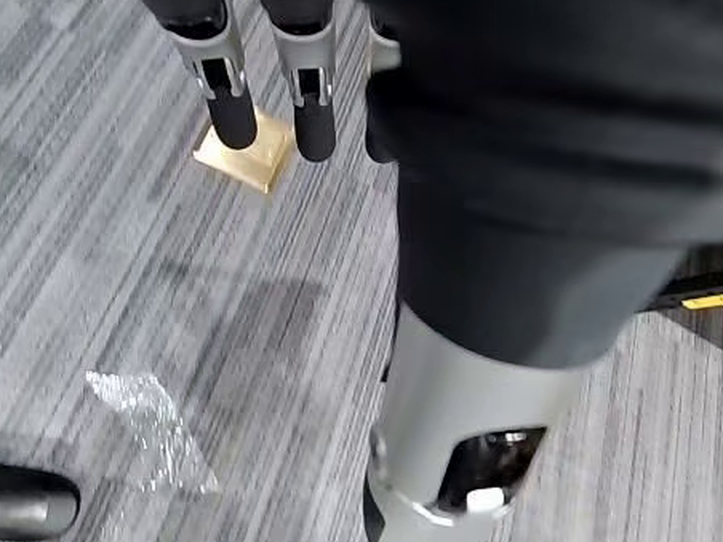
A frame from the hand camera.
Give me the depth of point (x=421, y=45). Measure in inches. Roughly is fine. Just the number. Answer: 2
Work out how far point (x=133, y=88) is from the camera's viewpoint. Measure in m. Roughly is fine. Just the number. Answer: 0.70
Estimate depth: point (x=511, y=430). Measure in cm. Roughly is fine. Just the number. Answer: 8
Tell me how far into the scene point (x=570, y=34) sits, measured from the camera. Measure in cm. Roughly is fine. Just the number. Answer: 5
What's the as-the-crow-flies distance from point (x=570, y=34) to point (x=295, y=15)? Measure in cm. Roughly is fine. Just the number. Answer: 9
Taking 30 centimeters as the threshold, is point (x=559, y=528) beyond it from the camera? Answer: yes
